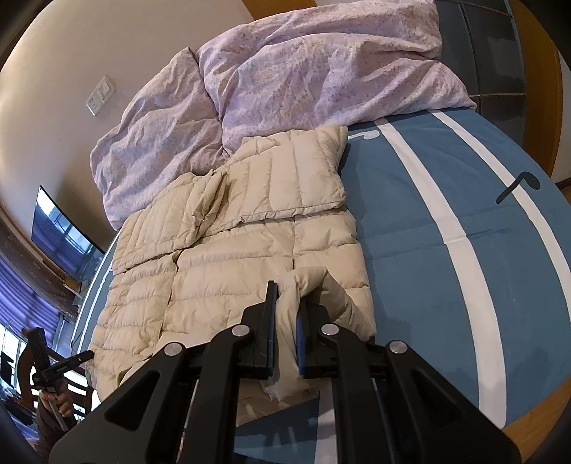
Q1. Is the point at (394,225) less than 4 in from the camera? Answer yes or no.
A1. no

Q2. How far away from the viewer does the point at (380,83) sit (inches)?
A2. 12.4 in

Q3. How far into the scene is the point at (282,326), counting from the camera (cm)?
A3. 8.9 cm

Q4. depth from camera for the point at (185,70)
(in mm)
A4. 412 mm

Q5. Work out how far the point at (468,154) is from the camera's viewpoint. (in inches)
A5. 8.9 in

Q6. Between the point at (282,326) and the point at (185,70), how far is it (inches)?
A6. 24.2 in

